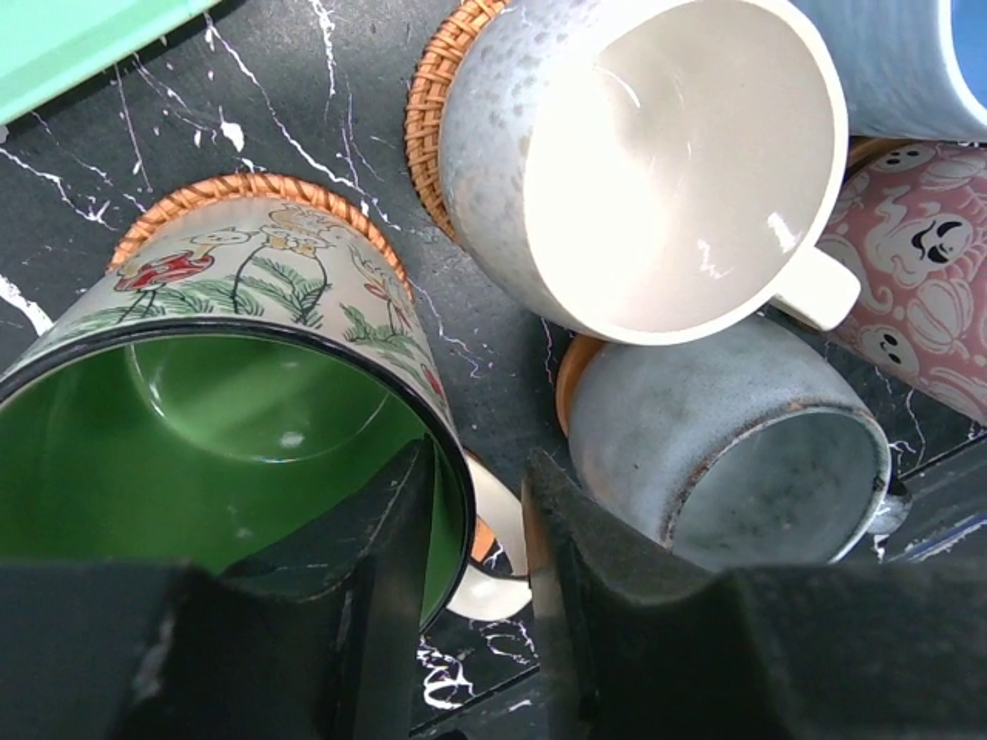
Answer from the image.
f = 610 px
To give the cream-white cup @ x=648, y=154 more sideways clearance from the green cup @ x=216, y=447, which way should the cream-white cup @ x=648, y=154 be slid in the image, left or right?

right

If some code reports x(the green cup @ x=216, y=447) < x(the cream-white cup @ x=648, y=154) for this photo, which way across the image, left or right, does its x-axis run?

right

Pushing it toward the image centre, which direction does the woven coaster @ x=232, y=191 go: right or left?

right

